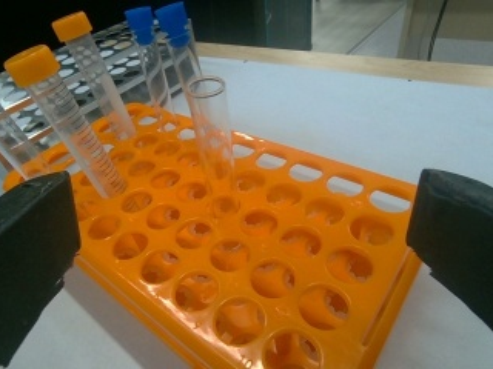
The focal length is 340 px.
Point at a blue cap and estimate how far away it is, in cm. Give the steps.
Location: (167, 17)
Edge pixels: (162, 29), (187, 21)
Apparent size = √((187 − 162)² + (29 − 21)²) = 26 px
Real size ≈ 1.4 cm
Depth = focal length × real size / apparent size = 340 × 1.4 / 26 = 18.3 cm
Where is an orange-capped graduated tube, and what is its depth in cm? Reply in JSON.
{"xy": [31, 66], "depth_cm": 14.3}
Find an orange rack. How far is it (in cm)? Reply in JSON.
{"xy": [267, 286], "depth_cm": 13.9}
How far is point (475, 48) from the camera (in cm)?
126.5
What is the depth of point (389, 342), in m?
0.163
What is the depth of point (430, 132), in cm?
27.0
